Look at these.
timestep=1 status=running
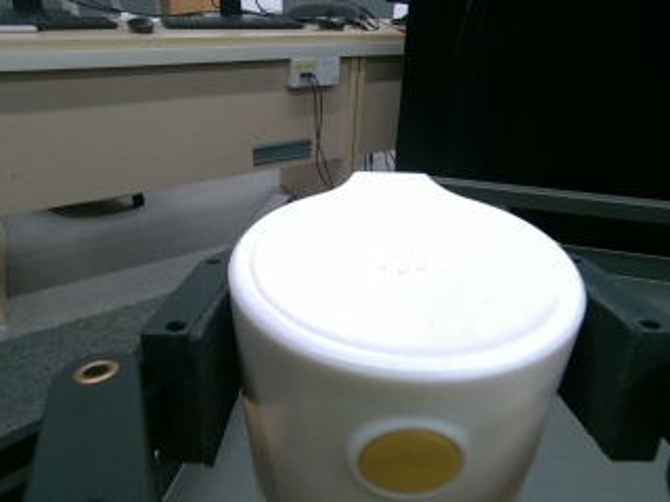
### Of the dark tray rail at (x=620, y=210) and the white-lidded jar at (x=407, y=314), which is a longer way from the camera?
The dark tray rail.

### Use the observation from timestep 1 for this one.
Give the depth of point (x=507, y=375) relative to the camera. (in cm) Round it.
6 cm.

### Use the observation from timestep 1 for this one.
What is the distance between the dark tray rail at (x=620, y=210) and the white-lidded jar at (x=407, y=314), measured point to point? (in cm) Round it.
25 cm.

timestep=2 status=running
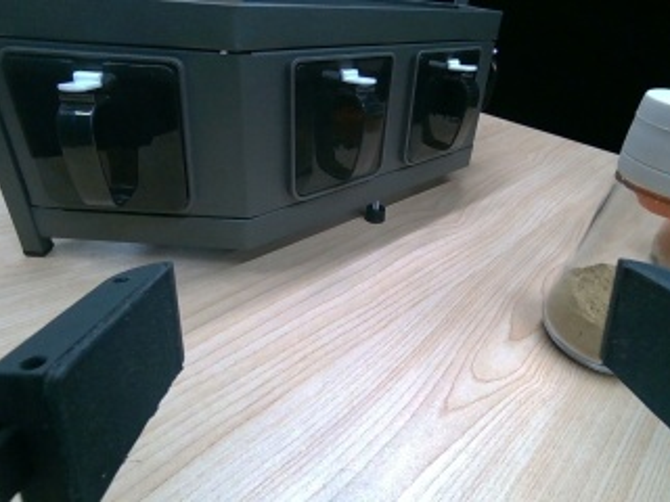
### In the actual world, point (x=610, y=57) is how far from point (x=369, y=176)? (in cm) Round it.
83 cm.

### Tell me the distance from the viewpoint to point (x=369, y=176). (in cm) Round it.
33 cm.

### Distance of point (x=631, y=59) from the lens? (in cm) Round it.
86 cm.

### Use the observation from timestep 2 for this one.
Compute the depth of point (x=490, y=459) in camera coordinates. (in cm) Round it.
19 cm.

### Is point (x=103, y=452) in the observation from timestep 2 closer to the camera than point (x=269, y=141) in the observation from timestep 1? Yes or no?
Yes.

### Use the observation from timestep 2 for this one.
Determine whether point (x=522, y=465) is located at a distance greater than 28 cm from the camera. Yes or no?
No.

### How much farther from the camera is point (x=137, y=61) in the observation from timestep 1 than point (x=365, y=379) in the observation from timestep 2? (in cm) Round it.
90 cm.

